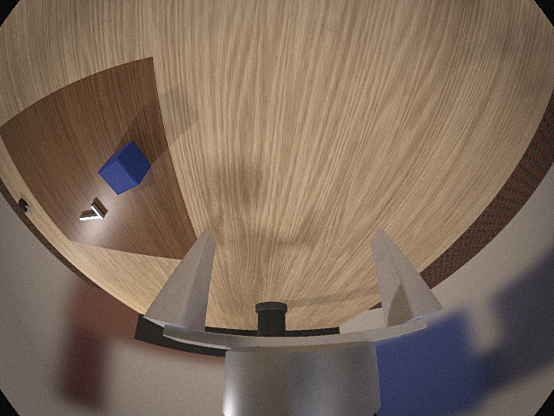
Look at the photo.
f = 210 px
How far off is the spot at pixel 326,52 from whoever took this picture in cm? About 11.6 cm
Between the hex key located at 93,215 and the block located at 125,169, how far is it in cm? About 17.9 cm
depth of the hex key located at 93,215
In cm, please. About 23.2 cm
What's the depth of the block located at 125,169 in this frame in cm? About 14.8 cm
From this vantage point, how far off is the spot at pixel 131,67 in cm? About 11.0 cm
